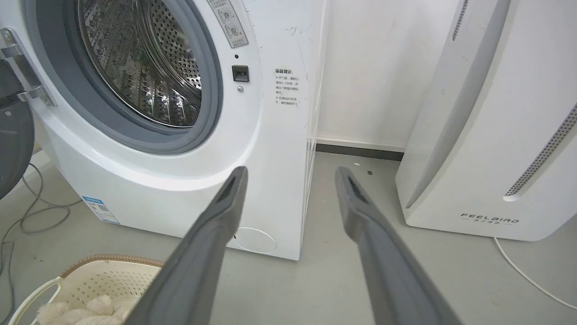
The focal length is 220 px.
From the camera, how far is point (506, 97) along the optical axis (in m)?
0.38

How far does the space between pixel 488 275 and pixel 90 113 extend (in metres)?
1.00

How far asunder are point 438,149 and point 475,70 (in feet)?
0.60

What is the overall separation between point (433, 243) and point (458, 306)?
17.0cm

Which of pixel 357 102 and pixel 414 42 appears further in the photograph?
pixel 357 102

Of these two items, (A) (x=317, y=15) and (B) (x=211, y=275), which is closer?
(B) (x=211, y=275)

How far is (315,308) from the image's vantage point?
506 millimetres

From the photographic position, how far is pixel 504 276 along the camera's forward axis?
0.55 metres

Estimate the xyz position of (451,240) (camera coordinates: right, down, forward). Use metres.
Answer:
(0.480, 0.234, 0.637)

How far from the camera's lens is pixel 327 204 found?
75.4 cm

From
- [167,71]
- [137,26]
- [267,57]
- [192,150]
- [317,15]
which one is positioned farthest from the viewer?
[167,71]

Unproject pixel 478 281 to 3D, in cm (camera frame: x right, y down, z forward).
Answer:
(48.7, 30.9, 54.6)

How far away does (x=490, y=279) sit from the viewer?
1.794ft

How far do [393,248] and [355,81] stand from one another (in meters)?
0.80

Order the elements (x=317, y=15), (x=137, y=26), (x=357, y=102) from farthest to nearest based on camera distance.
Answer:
(x=357, y=102), (x=137, y=26), (x=317, y=15)

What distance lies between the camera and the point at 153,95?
685 millimetres

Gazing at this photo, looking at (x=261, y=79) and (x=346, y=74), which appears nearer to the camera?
(x=261, y=79)

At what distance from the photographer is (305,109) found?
0.30m

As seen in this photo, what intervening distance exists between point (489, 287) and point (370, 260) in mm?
721

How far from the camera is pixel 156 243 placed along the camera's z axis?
632mm

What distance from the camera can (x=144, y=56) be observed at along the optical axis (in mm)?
685

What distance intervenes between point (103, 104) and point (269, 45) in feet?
1.33

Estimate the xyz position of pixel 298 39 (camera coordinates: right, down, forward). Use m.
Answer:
(0.011, -0.139, 0.252)
